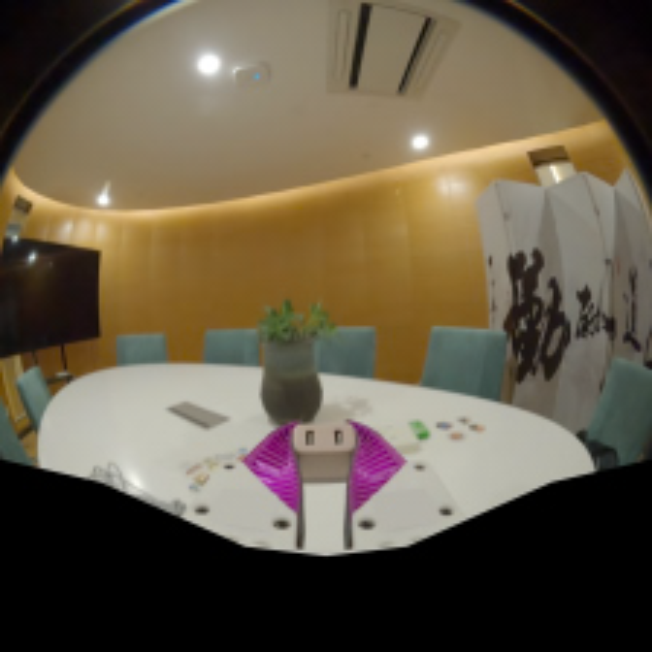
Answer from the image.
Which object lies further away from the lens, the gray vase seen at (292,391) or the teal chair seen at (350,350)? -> teal chair
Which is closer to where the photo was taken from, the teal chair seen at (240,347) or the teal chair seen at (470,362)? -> teal chair seen at (470,362)
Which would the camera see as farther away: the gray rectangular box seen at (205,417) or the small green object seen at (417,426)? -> gray rectangular box
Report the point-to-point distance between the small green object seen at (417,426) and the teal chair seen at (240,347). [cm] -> 143.8
